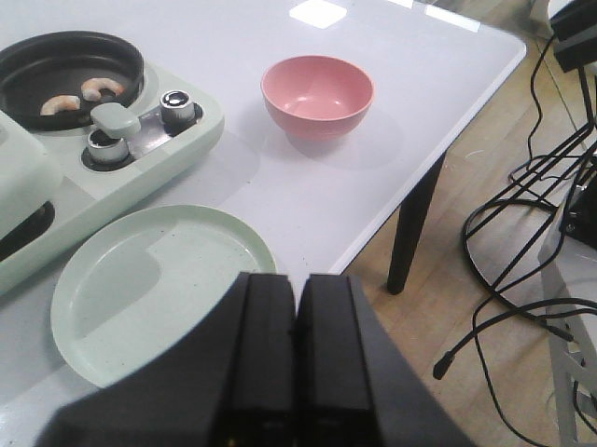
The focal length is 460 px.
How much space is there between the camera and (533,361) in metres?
1.213

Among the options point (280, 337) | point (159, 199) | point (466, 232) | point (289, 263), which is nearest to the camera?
point (280, 337)

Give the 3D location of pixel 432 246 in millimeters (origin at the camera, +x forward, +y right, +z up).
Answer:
(1454, 422, -138)

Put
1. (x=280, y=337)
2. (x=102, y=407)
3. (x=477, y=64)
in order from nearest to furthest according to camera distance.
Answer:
(x=102, y=407) → (x=280, y=337) → (x=477, y=64)

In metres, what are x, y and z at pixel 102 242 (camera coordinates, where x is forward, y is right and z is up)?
(0.422, -0.181, -0.037)

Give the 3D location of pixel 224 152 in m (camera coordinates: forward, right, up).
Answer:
(0.541, -0.089, 0.060)

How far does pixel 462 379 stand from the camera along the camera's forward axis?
1169mm

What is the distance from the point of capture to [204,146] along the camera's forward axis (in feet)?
1.595

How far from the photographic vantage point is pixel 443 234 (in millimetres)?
1493

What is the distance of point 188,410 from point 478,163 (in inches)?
71.71

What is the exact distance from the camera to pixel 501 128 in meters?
1.888

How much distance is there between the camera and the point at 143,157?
43.9 cm

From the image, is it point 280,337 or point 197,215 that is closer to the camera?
point 280,337

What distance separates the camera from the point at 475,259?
4.724 ft

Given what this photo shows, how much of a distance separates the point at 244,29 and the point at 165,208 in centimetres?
41.1

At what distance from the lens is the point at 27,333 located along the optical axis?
0.375 metres

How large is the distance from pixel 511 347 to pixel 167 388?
135.7 centimetres

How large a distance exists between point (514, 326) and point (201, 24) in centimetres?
112.2

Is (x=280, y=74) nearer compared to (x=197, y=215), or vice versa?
(x=197, y=215)

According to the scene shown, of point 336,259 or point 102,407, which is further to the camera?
point 336,259

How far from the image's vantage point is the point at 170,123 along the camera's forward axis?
0.476 meters

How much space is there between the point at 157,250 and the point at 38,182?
0.408 ft

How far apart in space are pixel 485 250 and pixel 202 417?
1.537 meters
